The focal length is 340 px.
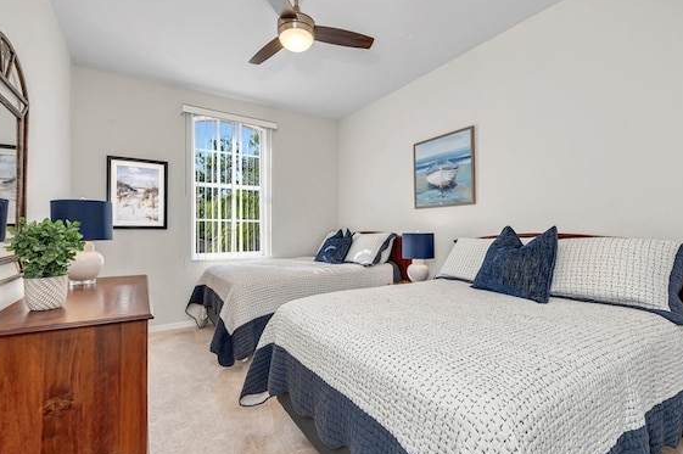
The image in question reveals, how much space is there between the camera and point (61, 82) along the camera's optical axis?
2706 millimetres

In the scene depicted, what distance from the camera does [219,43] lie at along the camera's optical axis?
9.59 feet

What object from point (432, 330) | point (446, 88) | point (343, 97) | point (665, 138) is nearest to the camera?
point (432, 330)

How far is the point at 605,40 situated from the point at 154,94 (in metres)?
4.03

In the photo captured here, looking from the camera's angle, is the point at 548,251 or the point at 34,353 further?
the point at 548,251

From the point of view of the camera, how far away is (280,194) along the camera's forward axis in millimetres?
4495

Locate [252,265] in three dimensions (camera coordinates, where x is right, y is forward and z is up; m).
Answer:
(-0.96, 3.62, -0.42)

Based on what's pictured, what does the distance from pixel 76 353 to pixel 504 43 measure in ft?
11.2

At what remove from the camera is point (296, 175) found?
463 cm

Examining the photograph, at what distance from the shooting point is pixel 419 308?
67.7 inches

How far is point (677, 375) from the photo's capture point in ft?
4.99

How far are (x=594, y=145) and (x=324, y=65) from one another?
2357 millimetres

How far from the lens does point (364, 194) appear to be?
450cm

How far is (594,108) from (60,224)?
120 inches

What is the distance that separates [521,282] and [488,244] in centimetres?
65

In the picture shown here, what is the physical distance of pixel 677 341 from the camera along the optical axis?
1.56 metres

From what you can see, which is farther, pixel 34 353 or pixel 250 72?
pixel 250 72

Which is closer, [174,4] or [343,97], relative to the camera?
[174,4]

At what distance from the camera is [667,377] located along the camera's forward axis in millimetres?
1466

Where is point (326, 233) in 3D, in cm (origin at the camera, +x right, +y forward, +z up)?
(-22, 492, -9)

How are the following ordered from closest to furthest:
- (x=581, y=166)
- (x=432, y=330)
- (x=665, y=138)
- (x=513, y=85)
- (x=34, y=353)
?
(x=34, y=353) → (x=432, y=330) → (x=665, y=138) → (x=581, y=166) → (x=513, y=85)

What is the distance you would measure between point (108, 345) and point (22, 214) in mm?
1035

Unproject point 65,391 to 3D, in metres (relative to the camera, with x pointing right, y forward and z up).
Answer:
(-0.83, 0.99, -0.49)
